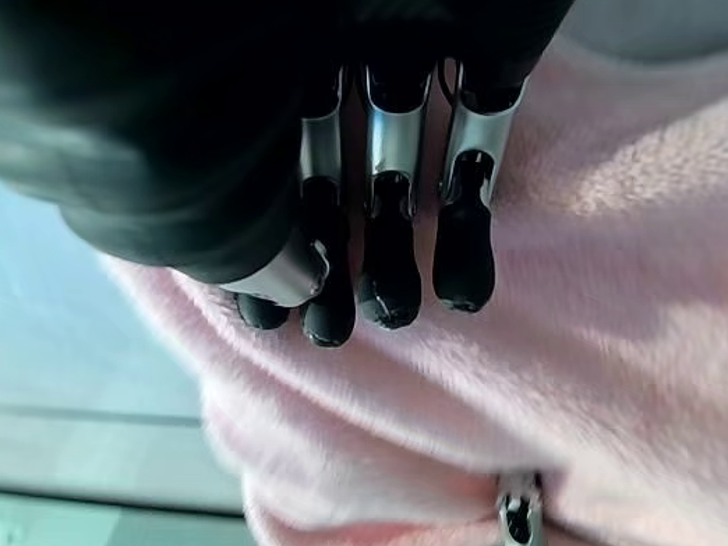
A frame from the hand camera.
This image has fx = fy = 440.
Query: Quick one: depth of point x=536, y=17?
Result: Around 0.081m.
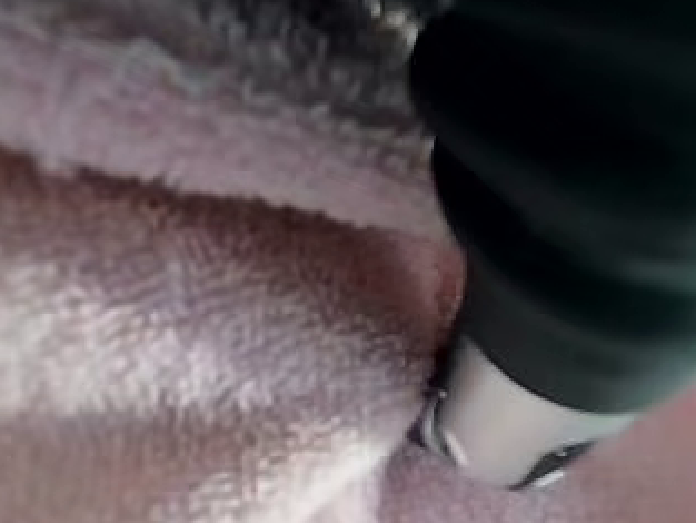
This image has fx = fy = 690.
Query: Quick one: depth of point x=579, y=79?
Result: Around 0.063m.
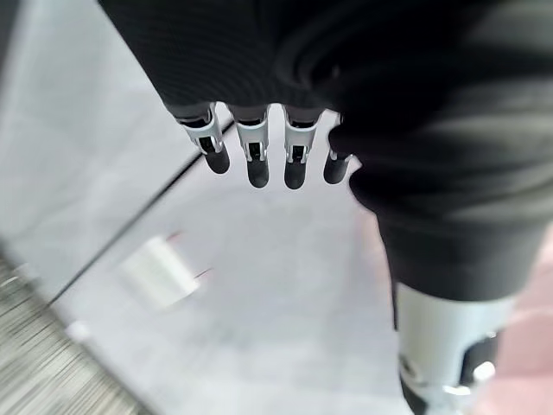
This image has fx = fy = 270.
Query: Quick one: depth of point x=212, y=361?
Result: Around 0.451m.
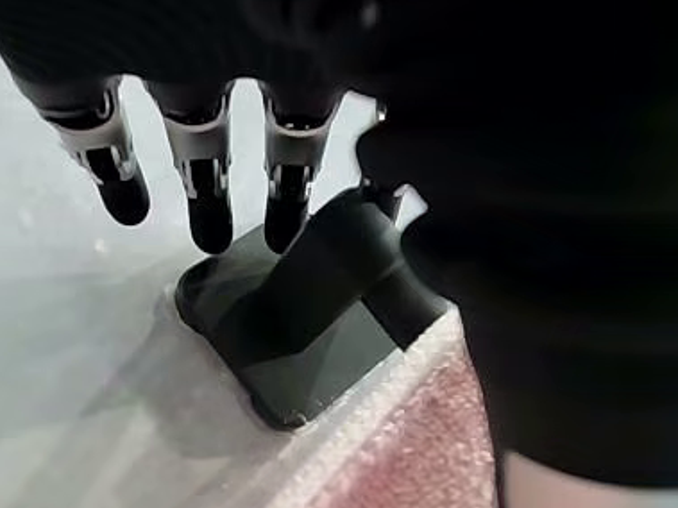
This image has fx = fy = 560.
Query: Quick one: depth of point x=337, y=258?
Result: Around 0.148m.
